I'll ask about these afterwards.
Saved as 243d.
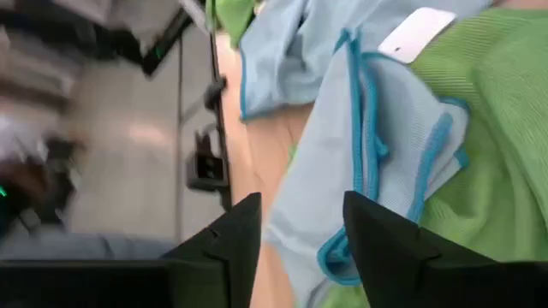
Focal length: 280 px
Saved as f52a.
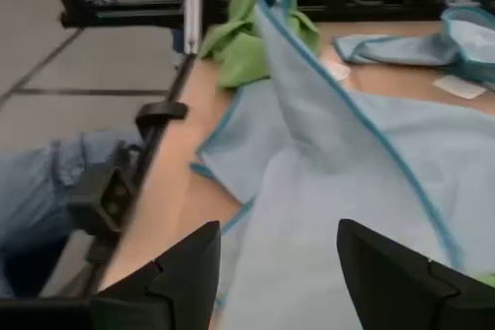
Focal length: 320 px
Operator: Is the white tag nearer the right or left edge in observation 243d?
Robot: Right.
